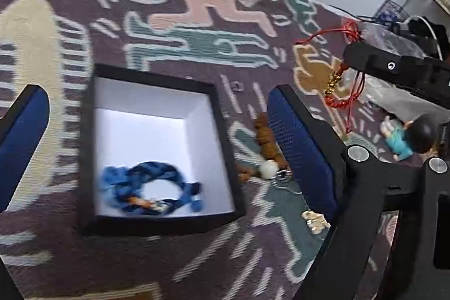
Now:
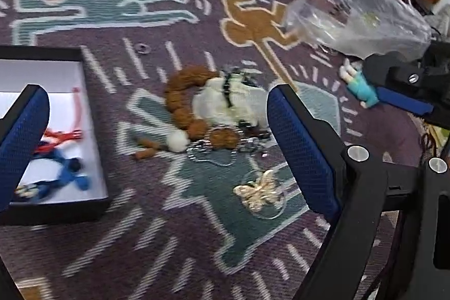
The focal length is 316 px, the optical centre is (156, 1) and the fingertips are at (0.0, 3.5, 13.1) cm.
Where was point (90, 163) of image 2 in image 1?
[211, 184]
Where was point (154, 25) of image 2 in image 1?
[243, 66]
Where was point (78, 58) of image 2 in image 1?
[207, 91]
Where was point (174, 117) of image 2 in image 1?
[263, 149]
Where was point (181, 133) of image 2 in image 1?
[272, 164]
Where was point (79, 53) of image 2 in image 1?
[208, 87]
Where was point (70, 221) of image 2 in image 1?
[182, 233]
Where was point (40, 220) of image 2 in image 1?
[157, 232]
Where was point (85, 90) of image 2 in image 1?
[214, 122]
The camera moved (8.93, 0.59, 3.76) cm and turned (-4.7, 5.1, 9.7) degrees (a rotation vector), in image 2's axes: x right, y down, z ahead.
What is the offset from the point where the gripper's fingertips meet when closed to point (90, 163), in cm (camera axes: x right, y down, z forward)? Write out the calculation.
Match in image 1: (211, 184)
Lens distortion: too large to triangulate
Depth ~ 19.2 cm
Right of the camera ~ -4.5 cm
Down from the camera ~ 11.1 cm
Offset = (right, down, depth) - fingertips = (-4.5, 11.1, 19.2) - (0.0, 3.5, 13.1) = (-4.5, 7.6, 6.1) cm
Between the fingers? no
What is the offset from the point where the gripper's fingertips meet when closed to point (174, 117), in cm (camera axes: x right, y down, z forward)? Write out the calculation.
Match in image 1: (263, 149)
Lens distortion: too large to triangulate
Depth ~ 26.3 cm
Right of the camera ~ 1.6 cm
Down from the camera ~ 10.1 cm
Offset = (right, down, depth) - fingertips = (1.6, 10.1, 26.3) - (0.0, 3.5, 13.1) = (1.6, 6.6, 13.2) cm
Between the fingers? no
